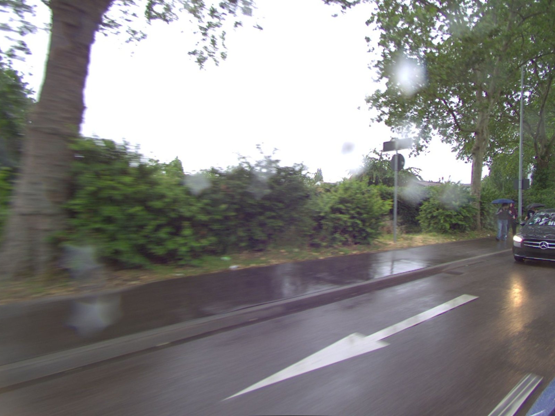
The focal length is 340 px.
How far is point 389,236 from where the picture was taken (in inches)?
474

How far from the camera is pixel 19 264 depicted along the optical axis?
5265mm

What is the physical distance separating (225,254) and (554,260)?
848 cm

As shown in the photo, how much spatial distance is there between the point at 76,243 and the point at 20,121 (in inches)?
1429

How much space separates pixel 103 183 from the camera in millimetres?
5639

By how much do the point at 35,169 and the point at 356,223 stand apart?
7806 mm

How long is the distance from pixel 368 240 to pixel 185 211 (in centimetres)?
575

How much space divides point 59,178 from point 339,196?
6.90 meters

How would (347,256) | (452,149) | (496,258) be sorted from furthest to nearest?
(452,149) > (496,258) > (347,256)

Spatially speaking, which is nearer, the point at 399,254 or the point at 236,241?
the point at 236,241

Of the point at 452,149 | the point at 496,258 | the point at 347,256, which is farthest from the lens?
the point at 452,149

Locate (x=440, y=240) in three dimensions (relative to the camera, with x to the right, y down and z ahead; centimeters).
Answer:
(622, 118, 1285)

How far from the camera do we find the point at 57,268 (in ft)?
17.8

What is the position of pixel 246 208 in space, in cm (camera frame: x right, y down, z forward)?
(-68, 0, 768)

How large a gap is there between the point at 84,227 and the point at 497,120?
97.8ft

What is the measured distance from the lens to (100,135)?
6103mm

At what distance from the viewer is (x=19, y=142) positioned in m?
29.0

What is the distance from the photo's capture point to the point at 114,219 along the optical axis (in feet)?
19.2

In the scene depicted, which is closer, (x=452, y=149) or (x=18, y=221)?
(x=18, y=221)

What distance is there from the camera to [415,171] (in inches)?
1599

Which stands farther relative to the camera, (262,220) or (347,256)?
(347,256)

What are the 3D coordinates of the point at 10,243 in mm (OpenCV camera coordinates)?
(-3969, 511, 5318)

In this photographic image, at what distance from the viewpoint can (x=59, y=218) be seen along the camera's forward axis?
555 centimetres
